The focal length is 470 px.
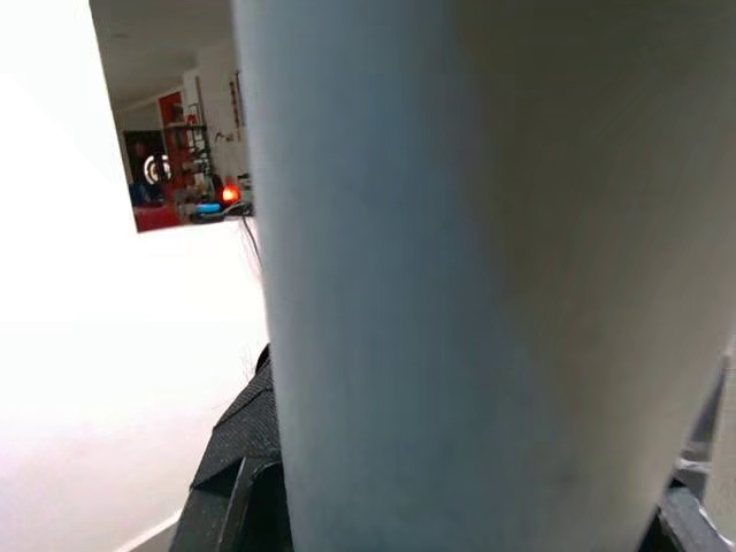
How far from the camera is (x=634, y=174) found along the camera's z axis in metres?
0.042

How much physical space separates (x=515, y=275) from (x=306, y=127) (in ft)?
0.083

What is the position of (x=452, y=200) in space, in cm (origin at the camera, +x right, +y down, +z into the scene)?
(0.8, -0.7, 4.4)

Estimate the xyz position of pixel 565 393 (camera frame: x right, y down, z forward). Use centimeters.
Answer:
(2.1, 1.3, 5.0)

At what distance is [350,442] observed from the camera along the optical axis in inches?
2.23

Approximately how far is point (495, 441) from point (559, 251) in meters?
0.023

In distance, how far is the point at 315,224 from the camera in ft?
0.162

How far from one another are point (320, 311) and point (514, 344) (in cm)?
2.1

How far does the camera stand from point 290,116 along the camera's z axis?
47 millimetres

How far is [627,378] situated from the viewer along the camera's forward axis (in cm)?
5.1

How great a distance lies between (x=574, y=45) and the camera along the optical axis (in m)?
0.039

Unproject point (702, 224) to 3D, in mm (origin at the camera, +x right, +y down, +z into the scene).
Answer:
(33, -5, 46)

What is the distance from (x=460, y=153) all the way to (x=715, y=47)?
23 millimetres

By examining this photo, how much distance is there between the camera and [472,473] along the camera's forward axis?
5.4cm

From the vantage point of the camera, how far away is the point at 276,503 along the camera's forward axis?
0.065 meters

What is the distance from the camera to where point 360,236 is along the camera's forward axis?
4.7 centimetres
